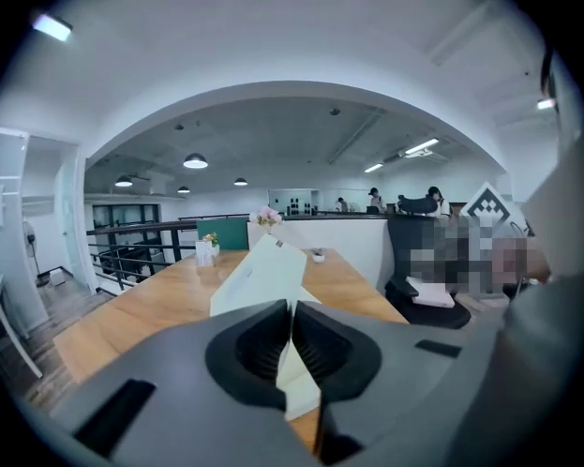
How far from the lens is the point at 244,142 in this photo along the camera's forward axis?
12.274 ft

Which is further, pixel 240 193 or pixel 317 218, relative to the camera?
pixel 240 193

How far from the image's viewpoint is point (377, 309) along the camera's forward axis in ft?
1.146

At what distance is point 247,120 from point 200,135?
1.407 metres

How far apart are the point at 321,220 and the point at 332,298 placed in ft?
1.963

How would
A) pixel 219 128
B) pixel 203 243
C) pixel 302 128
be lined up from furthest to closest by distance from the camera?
1. pixel 302 128
2. pixel 219 128
3. pixel 203 243

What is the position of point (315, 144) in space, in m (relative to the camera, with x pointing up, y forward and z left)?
(2.917, 4.165, -0.781)

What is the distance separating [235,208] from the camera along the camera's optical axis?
16.533 ft

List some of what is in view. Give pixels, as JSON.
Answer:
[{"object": "raised cover", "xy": [261, 274]}]

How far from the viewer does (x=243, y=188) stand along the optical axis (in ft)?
16.353

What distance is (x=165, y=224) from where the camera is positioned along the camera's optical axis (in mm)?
1030

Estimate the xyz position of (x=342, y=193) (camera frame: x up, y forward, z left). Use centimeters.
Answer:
(159.8, 538.4, -203.4)

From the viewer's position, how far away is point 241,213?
5094 mm

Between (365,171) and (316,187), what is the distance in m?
2.193

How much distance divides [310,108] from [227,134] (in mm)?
2317

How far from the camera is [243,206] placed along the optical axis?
16.670 feet

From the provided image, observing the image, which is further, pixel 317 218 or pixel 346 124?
pixel 346 124

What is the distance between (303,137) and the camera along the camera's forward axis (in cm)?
374.1
